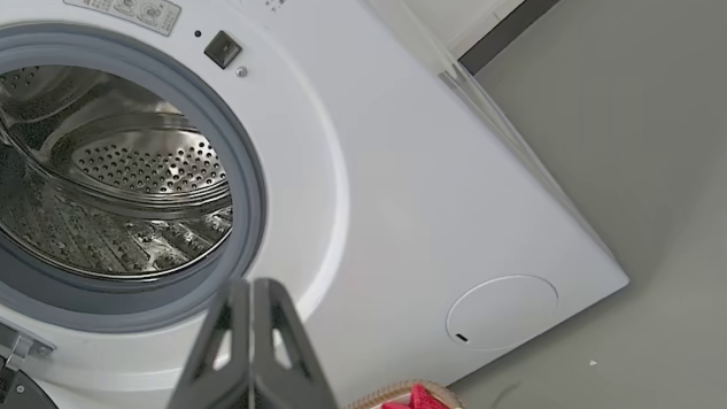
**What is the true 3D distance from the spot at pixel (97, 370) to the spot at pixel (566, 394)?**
The vector from the spot at pixel (97, 370) to the spot at pixel (566, 394) has a length of 525 millimeters.

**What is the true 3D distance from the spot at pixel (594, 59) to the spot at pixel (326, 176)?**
The vector from the spot at pixel (594, 59) to the spot at pixel (326, 176) has a length of 568 millimeters.

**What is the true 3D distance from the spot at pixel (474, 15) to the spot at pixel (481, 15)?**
The vector from the spot at pixel (474, 15) to the spot at pixel (481, 15) has a length of 12 millimeters.

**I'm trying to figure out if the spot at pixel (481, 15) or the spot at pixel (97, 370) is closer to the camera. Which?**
Of the spot at pixel (481, 15) and the spot at pixel (97, 370), the camera is closer to the spot at pixel (97, 370).

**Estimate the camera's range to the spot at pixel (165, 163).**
Looking through the camera, the spot at pixel (165, 163) is about 884 millimeters away.

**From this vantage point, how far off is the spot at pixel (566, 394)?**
From where the picture was taken, the spot at pixel (566, 394) is about 627 millimeters away.

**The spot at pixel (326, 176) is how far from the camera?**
The distance between the camera and the spot at pixel (326, 176) comes out to 515 millimeters.

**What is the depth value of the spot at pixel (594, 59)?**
The spot at pixel (594, 59) lies at roughly 920 millimeters from the camera.

